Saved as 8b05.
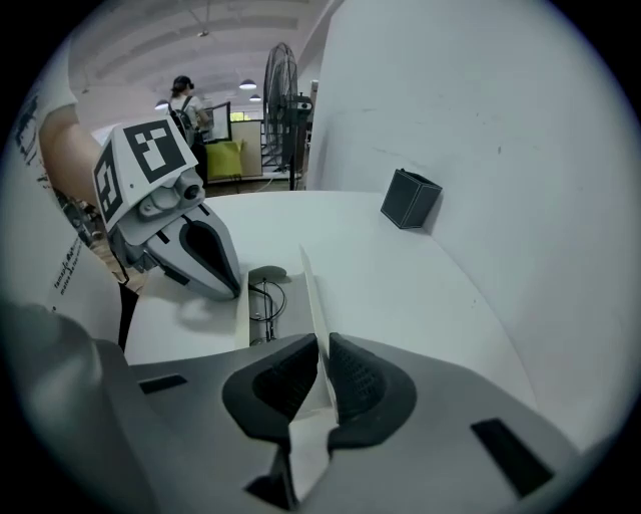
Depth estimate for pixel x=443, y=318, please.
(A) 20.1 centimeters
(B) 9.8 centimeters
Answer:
A
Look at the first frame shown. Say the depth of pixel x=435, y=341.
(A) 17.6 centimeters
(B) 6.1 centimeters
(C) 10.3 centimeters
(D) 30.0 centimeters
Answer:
A
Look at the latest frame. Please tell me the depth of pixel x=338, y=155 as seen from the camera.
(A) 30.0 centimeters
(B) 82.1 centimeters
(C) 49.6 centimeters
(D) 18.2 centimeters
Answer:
B
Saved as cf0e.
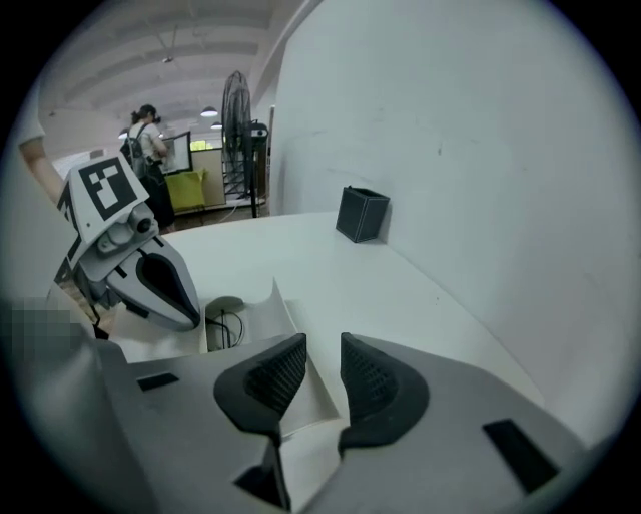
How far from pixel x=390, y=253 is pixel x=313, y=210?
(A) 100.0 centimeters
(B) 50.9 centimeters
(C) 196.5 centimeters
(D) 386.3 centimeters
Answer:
B
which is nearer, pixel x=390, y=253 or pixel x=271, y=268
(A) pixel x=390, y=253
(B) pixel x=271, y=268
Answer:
B
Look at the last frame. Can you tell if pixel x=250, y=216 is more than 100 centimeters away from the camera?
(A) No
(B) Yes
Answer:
B
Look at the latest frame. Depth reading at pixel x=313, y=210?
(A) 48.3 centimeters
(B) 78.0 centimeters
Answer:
B
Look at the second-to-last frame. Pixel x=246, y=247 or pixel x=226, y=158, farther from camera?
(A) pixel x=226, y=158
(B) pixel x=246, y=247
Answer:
A
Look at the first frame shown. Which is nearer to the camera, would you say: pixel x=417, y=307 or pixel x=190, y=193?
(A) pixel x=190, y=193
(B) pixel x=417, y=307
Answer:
A
